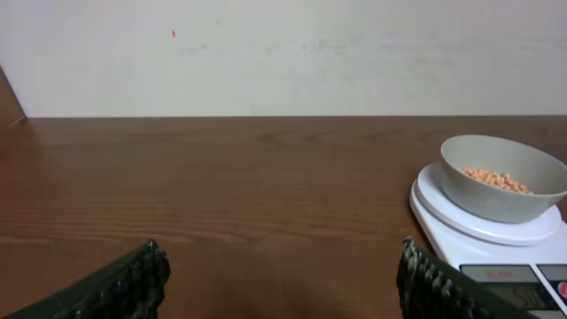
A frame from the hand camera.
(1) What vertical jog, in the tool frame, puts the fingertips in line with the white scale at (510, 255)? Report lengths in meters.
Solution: down: 0.128 m
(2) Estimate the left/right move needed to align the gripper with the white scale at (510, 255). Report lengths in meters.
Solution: right: 0.213 m
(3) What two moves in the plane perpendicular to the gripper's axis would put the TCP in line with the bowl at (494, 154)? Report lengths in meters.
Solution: right: 0.253 m; down: 0.074 m
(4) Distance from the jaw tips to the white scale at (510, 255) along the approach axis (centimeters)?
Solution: around 13.2 cm
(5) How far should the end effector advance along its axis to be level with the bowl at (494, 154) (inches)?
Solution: around 9.6 in
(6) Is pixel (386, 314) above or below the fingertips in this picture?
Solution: below
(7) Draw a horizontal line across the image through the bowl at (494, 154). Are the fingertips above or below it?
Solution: below
